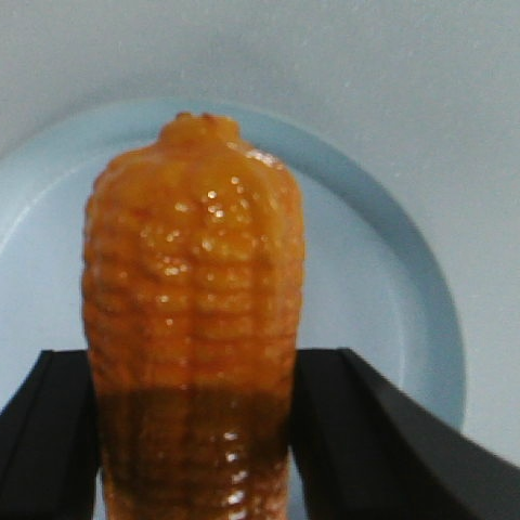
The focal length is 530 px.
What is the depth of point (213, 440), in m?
0.09
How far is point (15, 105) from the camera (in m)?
0.20
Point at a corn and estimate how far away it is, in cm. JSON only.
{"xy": [194, 228], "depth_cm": 8.7}
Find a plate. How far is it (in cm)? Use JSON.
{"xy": [1, 295], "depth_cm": 20.6}
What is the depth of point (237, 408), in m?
0.09
